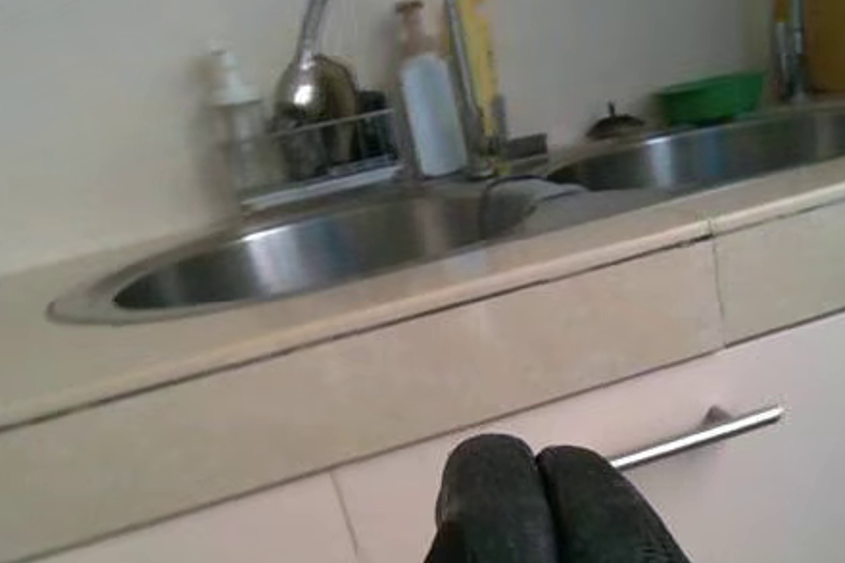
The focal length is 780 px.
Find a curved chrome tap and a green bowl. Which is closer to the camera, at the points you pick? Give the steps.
Curved chrome tap: at (313, 16), depth ≈ 66.8 cm
Green bowl: at (713, 98), depth ≈ 88.5 cm
Depths: 66.8 < 88.5
Answer: curved chrome tap
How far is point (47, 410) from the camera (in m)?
0.37
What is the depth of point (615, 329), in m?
0.44
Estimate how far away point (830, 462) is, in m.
0.53
